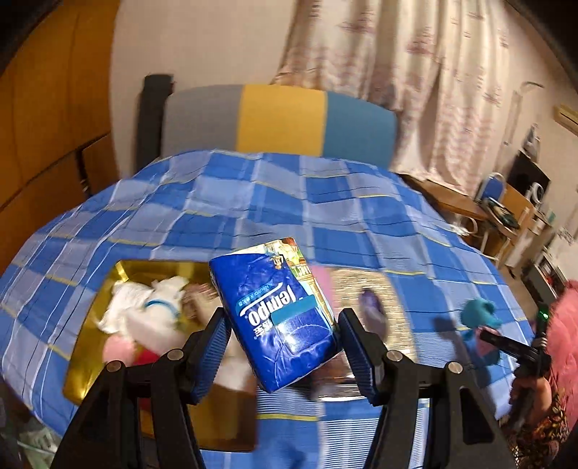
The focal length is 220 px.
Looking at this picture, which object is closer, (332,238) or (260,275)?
(260,275)

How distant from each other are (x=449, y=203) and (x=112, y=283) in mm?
1299

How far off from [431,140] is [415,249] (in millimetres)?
918

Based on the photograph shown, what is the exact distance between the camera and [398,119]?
2.983 ft

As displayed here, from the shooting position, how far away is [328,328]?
0.106 m

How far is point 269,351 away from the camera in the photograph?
9.5cm

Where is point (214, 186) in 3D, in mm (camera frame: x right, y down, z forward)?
(-206, -197, 621)

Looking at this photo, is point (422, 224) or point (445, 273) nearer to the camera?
point (445, 273)

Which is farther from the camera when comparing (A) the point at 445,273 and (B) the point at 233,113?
(B) the point at 233,113

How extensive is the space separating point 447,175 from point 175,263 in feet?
5.003

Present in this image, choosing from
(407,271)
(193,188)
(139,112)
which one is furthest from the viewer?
(139,112)

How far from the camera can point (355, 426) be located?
0.217m

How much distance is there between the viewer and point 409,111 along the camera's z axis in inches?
33.45

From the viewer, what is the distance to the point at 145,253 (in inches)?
16.33

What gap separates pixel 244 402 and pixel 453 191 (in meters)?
1.512

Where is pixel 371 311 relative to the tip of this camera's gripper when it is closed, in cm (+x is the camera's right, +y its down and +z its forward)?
(10.8, 3.9, 12.3)

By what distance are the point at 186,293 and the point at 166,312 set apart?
0.195 feet

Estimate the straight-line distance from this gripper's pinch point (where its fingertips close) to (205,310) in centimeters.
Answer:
18.5

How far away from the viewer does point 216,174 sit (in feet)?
2.119

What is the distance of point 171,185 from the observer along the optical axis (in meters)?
0.624

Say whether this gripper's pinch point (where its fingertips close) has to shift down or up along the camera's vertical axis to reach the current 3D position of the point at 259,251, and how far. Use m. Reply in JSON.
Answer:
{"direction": "up", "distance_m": 0.035}

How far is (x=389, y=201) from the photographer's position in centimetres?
64.5

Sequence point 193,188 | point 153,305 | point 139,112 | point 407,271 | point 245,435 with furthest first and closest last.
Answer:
point 139,112 → point 193,188 → point 407,271 → point 153,305 → point 245,435

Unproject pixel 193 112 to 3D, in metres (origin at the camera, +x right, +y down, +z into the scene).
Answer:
(-0.408, -0.634, 0.804)

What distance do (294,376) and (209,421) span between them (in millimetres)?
216

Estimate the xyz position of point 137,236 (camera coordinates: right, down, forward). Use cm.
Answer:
(-35.3, -3.8, 45.4)

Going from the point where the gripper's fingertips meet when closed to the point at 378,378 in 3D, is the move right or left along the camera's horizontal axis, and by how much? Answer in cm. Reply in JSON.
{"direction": "right", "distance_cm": 3.4}
